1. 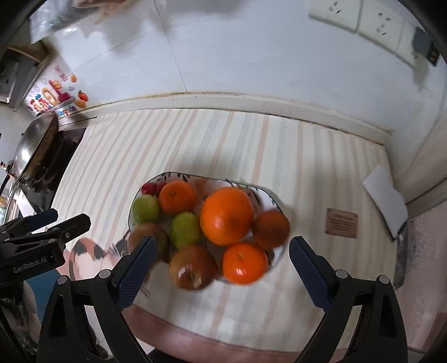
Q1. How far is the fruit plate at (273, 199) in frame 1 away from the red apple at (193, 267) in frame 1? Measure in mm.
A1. roughly 160 mm

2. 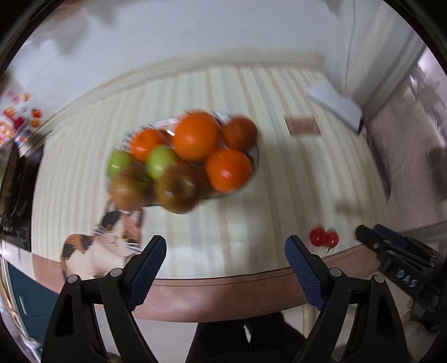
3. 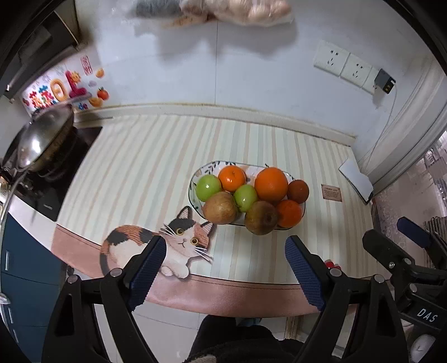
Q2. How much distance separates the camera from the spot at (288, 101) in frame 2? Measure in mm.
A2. The depth is 326 mm.

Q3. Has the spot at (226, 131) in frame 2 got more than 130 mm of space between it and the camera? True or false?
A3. true

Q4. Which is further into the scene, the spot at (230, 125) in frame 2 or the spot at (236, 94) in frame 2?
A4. That would be the spot at (236, 94) in frame 2.

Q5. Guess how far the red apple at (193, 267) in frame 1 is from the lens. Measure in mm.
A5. About 192 mm from the camera.

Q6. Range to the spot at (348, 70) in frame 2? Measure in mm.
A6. Maybe 297 mm.

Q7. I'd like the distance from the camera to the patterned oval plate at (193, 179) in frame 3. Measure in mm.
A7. Maybe 405 mm.

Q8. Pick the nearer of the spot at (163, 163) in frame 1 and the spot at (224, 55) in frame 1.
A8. The spot at (224, 55) in frame 1 is in front.

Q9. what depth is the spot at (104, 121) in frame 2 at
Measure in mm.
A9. Roughly 347 mm.

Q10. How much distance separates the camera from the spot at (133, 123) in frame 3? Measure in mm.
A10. The spot at (133, 123) in frame 3 sits about 534 mm away.

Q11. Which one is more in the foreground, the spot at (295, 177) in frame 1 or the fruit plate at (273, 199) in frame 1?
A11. The fruit plate at (273, 199) in frame 1 is closer to the camera.

